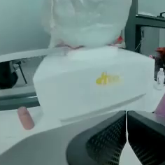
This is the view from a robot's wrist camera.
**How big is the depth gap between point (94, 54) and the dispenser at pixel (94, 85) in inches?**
1.6 in

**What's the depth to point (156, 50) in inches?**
49.5 in

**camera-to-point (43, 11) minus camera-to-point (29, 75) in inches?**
-31.8 in

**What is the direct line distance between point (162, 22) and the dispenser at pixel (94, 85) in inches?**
45.2 in

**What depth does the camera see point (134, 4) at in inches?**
26.1 in

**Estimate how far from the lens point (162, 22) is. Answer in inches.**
30.4 in

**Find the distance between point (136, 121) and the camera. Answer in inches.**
3.3 in

